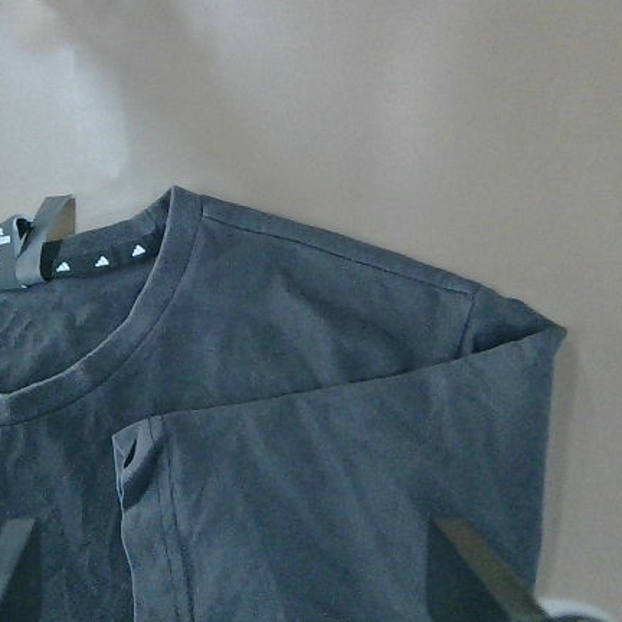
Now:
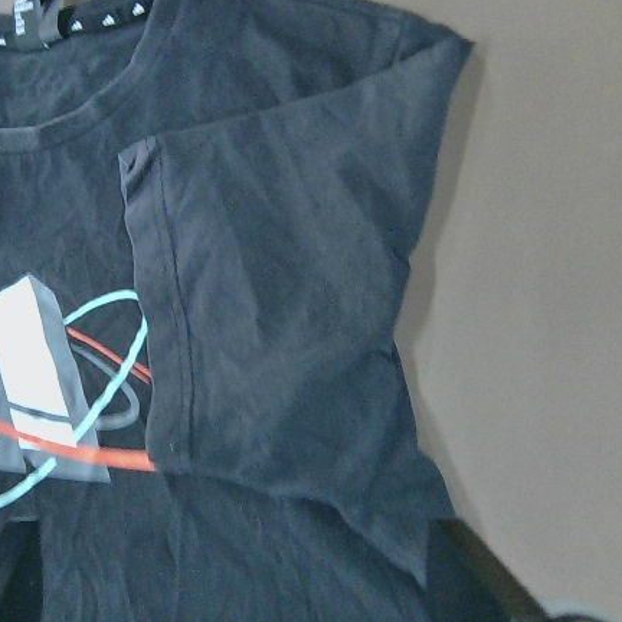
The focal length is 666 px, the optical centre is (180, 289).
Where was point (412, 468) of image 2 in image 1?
out of view
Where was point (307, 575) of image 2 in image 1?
out of view
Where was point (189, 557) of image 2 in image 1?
out of view
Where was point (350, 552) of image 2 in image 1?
out of view
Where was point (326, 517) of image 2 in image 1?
out of view
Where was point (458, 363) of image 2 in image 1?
out of view
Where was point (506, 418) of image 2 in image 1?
out of view
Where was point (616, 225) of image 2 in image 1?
out of view
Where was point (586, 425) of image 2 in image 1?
out of view
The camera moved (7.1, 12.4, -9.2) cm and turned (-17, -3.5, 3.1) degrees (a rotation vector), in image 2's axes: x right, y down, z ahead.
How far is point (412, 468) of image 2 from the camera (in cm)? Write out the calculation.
Match in image 1: out of view, so can't triangulate
Estimated depth ≈ 29.8 cm
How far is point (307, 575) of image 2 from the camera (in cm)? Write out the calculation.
Match in image 1: out of view, so can't triangulate
Estimated depth ≈ 30.4 cm
